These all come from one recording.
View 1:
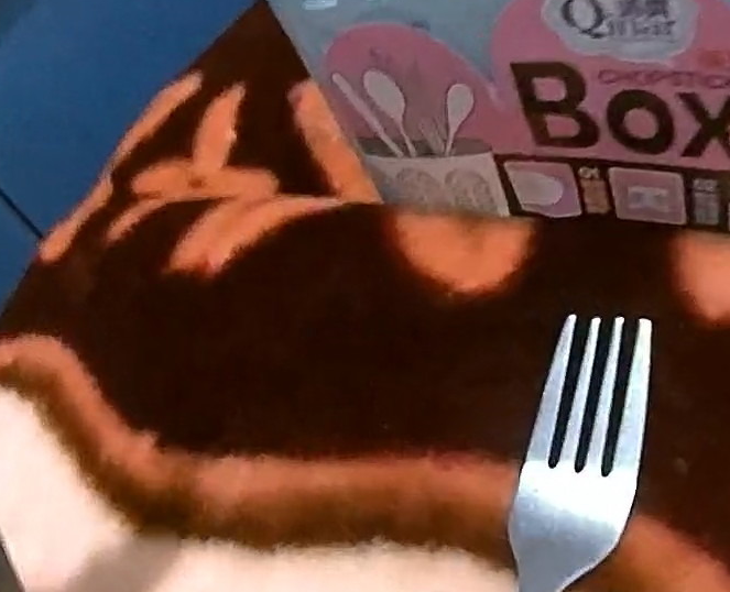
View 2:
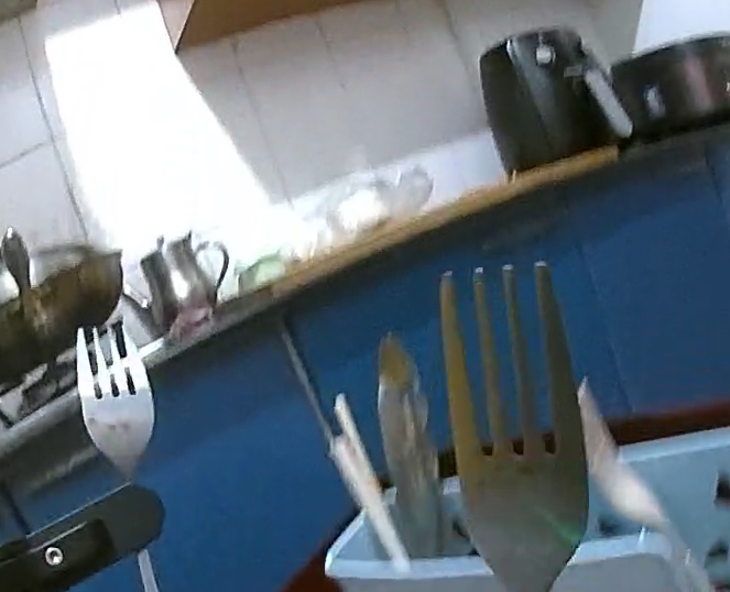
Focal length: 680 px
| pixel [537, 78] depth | 122.7 cm |
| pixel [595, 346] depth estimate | 100.4 cm |
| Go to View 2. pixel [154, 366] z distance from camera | 72.7 cm |
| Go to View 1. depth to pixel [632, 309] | 14.7 cm |
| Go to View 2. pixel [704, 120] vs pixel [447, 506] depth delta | 98.7 cm |
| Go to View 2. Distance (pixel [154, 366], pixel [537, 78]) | 88.9 cm |
